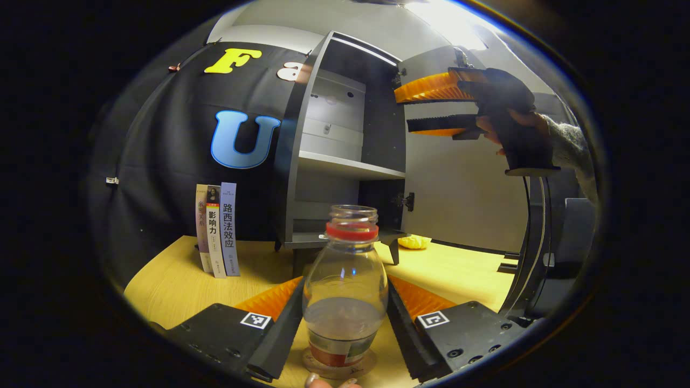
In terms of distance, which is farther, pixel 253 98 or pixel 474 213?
pixel 253 98

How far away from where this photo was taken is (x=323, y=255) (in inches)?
4.17

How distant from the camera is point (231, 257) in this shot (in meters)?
0.332

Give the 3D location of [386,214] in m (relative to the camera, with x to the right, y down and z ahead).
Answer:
(0.149, 0.071, 0.588)

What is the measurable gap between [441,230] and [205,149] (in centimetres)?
93.0

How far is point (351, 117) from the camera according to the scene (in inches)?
28.24

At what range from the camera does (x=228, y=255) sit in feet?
1.073

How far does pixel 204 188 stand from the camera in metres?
0.293

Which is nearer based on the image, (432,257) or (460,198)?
(460,198)

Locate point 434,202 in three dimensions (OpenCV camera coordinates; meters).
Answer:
(0.251, 0.018, 0.430)

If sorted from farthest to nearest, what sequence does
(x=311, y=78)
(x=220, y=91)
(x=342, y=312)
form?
(x=220, y=91) > (x=311, y=78) > (x=342, y=312)

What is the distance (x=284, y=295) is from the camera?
0.336ft

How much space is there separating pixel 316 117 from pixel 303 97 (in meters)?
0.345

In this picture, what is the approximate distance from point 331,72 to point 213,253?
97.0 cm

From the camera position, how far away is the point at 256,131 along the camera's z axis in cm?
66.4

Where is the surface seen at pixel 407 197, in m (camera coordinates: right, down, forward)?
(0.196, 0.004, 0.507)

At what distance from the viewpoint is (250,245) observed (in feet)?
1.982

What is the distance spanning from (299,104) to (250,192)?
19.47 inches

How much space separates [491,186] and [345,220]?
391mm

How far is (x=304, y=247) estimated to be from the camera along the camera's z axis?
0.352m

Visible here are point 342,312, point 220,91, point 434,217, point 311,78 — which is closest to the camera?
point 342,312

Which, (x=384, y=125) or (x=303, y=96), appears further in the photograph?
(x=384, y=125)

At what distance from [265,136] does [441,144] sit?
2.323ft
